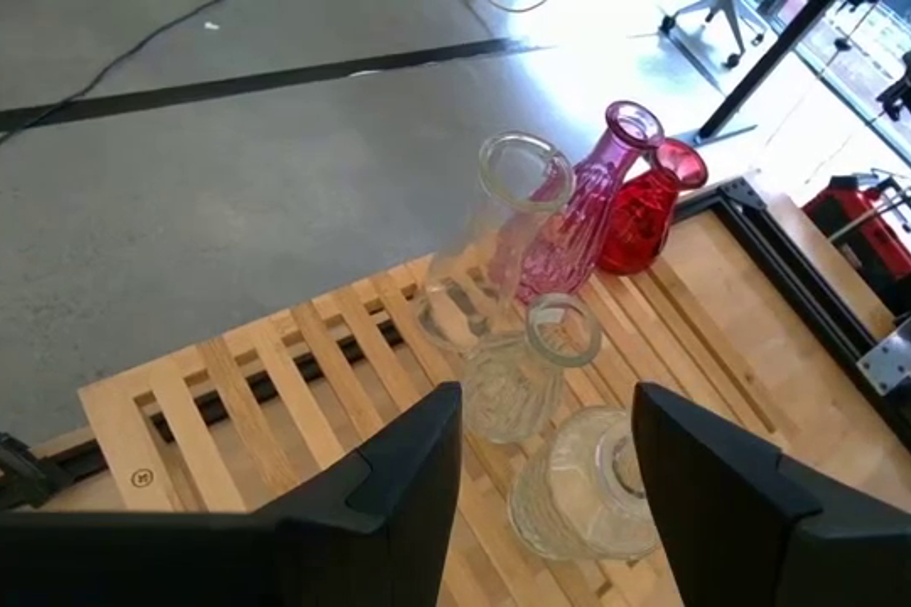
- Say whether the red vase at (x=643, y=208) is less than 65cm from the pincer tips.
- yes
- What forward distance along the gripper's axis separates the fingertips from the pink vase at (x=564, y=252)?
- about 257mm
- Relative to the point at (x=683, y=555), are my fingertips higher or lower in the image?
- higher
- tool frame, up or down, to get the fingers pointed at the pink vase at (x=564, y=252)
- down
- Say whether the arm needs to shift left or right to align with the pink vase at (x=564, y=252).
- right
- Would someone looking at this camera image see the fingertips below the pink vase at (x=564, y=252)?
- yes
